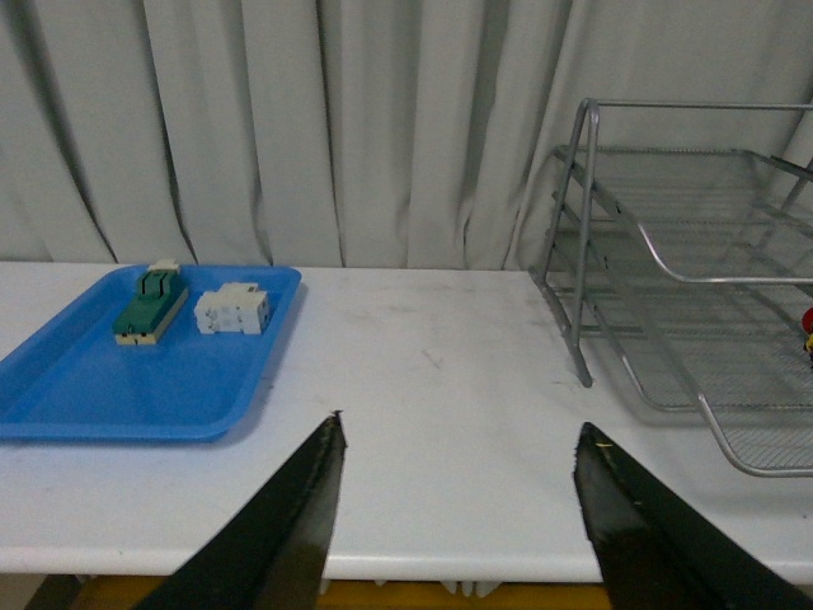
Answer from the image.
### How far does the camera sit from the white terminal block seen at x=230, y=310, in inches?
The white terminal block seen at x=230, y=310 sits about 23.1 inches away.

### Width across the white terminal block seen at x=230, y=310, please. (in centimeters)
Maybe 8.5 centimeters.

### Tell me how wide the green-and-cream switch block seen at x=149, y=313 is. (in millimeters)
Approximately 56 millimeters.

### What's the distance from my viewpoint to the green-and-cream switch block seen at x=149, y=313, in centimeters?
58.6 centimeters or so.

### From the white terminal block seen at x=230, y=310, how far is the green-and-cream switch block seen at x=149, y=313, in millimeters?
~95 millimeters

